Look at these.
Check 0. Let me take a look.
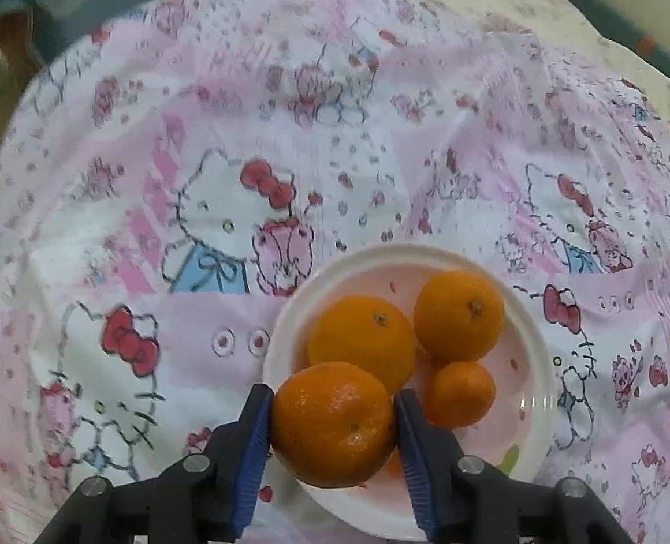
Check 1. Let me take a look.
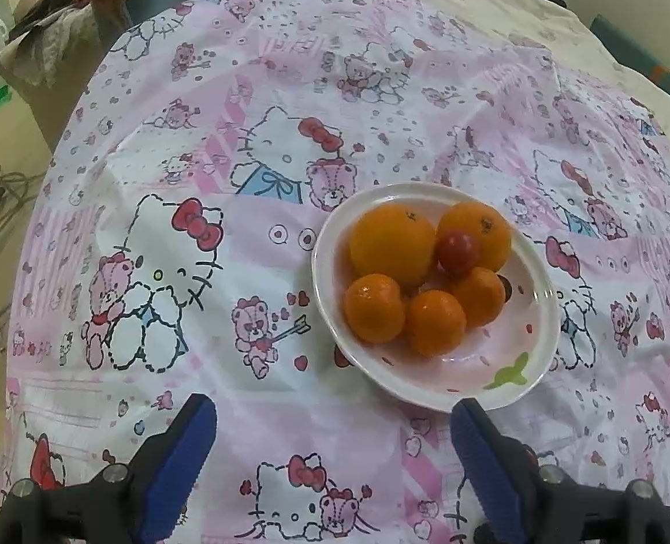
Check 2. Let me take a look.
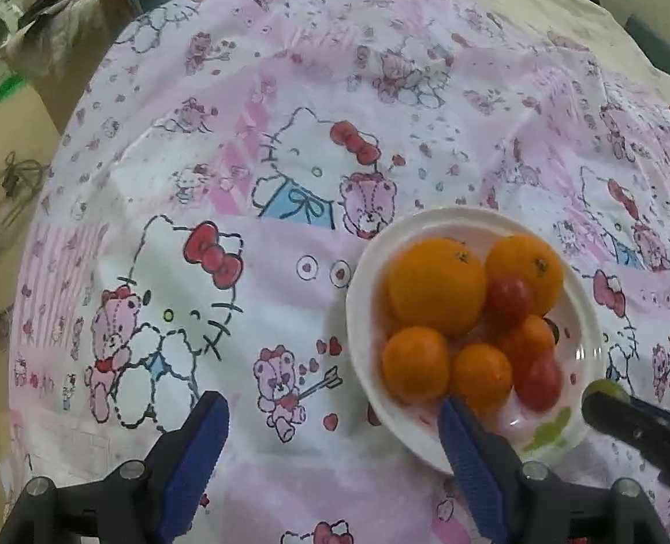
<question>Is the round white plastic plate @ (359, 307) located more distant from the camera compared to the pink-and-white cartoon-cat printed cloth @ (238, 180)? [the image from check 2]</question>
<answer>Nope</answer>
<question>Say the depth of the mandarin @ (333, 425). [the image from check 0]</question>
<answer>Around 9.4 centimeters</answer>
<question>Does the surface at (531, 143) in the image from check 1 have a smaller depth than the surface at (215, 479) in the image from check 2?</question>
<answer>Nope</answer>
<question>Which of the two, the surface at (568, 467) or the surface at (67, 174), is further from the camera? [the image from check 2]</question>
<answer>The surface at (67, 174)</answer>
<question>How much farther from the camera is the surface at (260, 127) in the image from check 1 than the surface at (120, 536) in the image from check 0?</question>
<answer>26.7 centimeters</answer>
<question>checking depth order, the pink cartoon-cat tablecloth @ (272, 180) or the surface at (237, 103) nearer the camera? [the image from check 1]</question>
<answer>The pink cartoon-cat tablecloth @ (272, 180)</answer>
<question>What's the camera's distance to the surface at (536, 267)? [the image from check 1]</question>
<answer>Around 27.1 centimeters</answer>
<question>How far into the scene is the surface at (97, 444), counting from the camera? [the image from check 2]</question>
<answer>Around 15.0 centimeters</answer>
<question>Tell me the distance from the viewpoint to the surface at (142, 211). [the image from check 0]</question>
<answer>Around 23.6 centimeters</answer>
